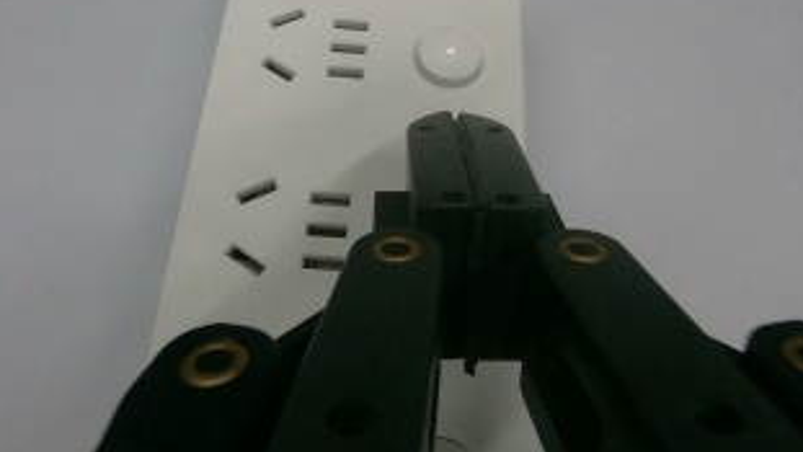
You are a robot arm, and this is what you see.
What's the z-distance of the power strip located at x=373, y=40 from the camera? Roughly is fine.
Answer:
13 cm.
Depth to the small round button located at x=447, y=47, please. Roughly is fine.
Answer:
13 cm.
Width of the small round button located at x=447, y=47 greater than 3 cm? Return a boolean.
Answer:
False
